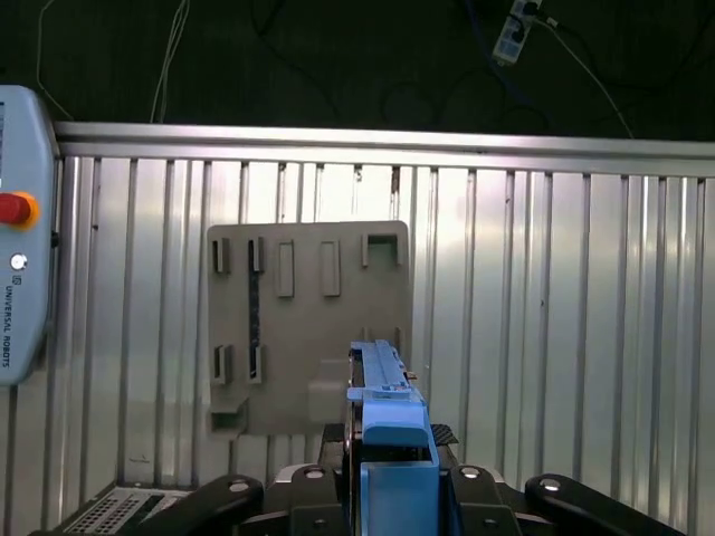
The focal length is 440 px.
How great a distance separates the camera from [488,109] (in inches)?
50.72

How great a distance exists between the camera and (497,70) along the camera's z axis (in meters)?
1.288

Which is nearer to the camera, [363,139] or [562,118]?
[363,139]

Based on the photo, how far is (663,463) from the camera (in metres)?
0.453

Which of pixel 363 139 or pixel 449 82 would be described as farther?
pixel 449 82

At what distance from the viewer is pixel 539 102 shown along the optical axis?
128.7 cm

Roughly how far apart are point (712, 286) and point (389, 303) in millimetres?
338

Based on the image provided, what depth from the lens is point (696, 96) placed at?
1.285 m

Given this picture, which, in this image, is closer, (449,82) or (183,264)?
(183,264)

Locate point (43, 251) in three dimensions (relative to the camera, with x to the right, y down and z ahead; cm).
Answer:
(-30.7, -2.2, 43.0)

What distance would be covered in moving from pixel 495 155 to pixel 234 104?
3.478 ft

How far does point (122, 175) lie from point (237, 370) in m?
0.241

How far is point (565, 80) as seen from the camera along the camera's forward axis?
1287 mm

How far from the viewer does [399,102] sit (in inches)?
50.97

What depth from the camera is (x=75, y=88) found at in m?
1.335

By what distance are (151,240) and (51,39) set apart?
131.9 cm

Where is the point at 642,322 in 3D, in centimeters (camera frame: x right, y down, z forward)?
(30.0, 5.0, 45.7)
